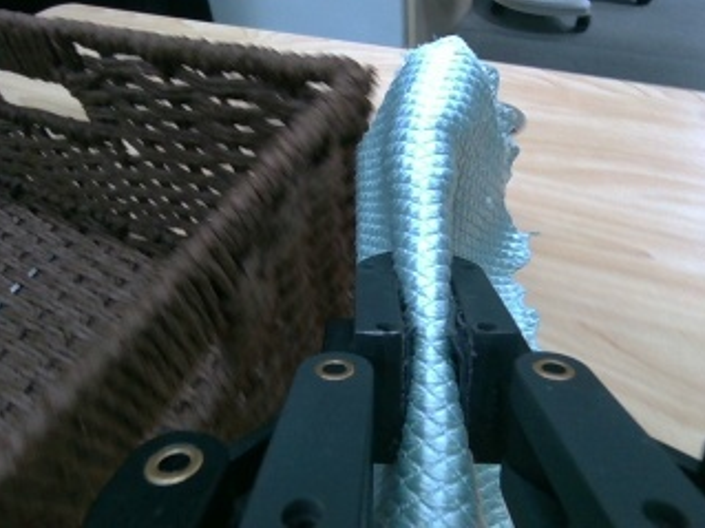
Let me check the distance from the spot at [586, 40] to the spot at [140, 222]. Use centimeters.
Best guess: 178 centimeters.
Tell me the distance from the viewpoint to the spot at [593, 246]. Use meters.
The depth is 0.25 meters.
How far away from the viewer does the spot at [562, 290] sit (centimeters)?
23 centimeters or so.
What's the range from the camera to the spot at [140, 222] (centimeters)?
27 centimeters, roughly.
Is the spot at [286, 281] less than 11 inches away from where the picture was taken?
Yes.
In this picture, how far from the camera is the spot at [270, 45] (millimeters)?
Roughly 461 millimeters.
